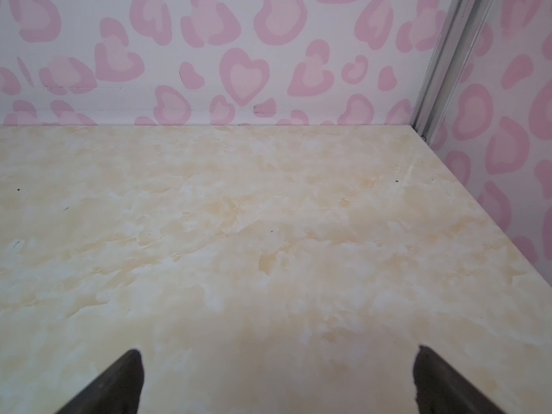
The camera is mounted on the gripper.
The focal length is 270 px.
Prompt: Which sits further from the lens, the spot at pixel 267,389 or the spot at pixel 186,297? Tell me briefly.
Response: Looks like the spot at pixel 186,297.

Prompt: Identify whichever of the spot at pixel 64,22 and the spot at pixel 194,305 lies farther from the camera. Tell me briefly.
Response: The spot at pixel 64,22, by depth.

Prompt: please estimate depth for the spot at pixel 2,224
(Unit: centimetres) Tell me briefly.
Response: Looks like 26 cm.

